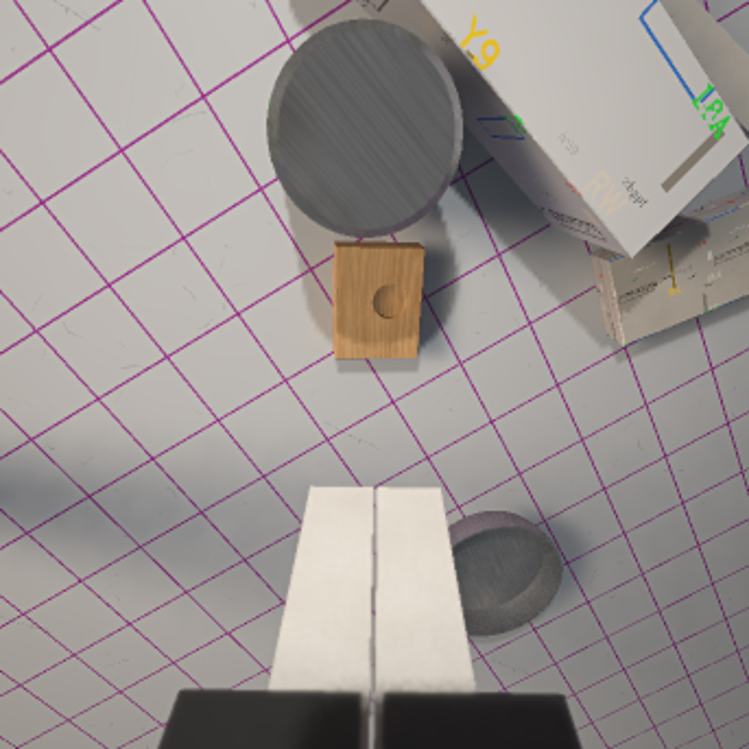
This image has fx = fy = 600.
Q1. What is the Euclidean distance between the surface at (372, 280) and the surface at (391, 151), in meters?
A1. 0.114 m

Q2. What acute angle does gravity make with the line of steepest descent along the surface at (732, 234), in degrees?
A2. 90 degrees

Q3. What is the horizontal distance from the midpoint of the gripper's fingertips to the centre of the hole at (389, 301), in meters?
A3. 0.042 m

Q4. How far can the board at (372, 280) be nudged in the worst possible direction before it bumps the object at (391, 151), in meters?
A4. 0.019 m

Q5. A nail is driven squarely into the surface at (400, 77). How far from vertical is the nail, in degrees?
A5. 0 degrees

